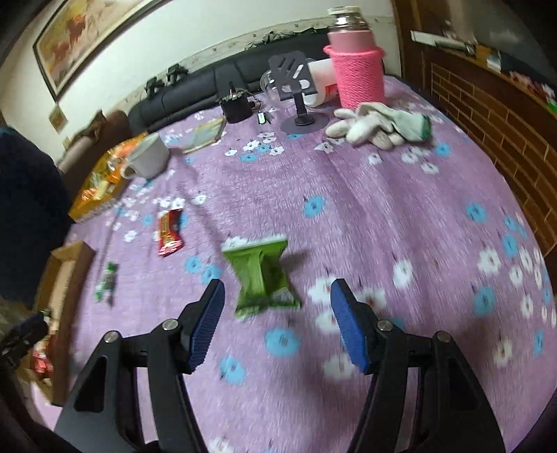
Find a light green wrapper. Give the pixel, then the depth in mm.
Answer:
(107,286), 211 mm

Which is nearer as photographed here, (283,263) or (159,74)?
(283,263)

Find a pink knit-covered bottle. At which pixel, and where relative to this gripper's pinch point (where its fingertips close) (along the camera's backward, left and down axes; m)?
(357,66), offset (-0.086, -0.110, -0.261)

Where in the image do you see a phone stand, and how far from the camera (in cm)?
(296, 87), 27.1 cm

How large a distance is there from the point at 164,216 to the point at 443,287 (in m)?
0.30

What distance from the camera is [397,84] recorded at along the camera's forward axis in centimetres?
33.0

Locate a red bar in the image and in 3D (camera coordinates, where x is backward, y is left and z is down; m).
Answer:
[170,232], at (-0.232, 0.126, 0.004)

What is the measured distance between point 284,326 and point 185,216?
0.594 ft

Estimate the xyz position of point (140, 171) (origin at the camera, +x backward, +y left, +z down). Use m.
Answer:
(-0.342, 0.263, -0.112)

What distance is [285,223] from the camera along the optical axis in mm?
204

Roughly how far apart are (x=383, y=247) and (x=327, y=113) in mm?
270

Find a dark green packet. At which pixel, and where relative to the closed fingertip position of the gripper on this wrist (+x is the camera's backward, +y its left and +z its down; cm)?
(263,277), offset (-1.7, 1.0, -0.3)

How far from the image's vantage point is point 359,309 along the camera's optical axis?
0.280 ft

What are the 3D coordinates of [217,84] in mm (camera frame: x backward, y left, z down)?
(-1078, 369, -910)

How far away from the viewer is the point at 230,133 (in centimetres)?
37.4

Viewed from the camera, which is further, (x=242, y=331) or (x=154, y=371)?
(x=242, y=331)

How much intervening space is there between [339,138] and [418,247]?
183mm

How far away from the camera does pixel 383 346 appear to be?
6.4 centimetres

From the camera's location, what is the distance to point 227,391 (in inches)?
4.88

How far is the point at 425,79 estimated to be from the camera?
0.77 meters

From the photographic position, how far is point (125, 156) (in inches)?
18.48

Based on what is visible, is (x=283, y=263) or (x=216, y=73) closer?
(x=283, y=263)
